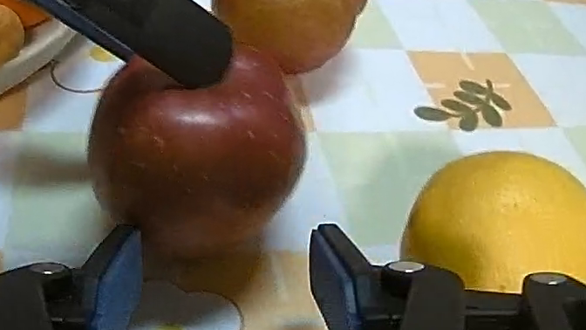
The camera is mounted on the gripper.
Input: Trimming one side off the image so that the dark red apple at 200,170 stays in, which side goes, the left or right?
Output: right
Input: To move the yellow fruit at 495,217 off the picture by the shortest route, should it be slid left or right?
Output: right
Input: Seen from the camera, which direction should I sweep my arm to get from the yellow fruit at 495,217 over to the dark red apple at 200,170: left or right?
Output: left
